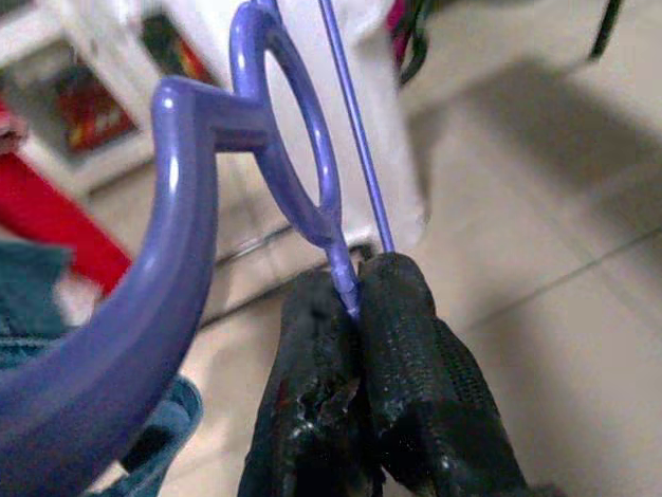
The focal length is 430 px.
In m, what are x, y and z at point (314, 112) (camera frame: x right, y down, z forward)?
(-0.004, -0.031, 0.096)

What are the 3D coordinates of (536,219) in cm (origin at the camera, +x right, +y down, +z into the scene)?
(40.4, -5.7, 83.7)

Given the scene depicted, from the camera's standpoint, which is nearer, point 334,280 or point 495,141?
point 334,280

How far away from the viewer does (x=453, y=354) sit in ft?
0.21

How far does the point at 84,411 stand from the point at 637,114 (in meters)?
1.16

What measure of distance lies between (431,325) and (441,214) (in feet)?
2.71

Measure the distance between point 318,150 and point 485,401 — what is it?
62 mm

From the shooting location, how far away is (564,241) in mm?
812

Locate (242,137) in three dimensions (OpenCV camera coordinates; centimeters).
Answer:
(-1.3, -1.6, 6.3)

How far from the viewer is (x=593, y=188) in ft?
2.81

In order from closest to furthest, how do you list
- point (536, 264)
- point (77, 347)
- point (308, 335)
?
point (77, 347), point (308, 335), point (536, 264)

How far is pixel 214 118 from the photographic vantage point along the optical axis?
0.06 metres

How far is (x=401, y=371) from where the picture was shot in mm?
60

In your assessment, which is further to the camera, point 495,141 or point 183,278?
point 495,141

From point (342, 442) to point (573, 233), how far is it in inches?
35.10

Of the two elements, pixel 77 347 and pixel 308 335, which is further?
pixel 308 335

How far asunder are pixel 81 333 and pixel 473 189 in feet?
2.97

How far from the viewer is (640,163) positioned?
0.87 m

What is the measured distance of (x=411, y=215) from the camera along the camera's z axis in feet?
2.61

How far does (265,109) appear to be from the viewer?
63 mm

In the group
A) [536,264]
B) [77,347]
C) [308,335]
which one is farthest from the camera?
[536,264]

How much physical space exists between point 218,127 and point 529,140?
100.3 cm

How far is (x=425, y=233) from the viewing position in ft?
2.76
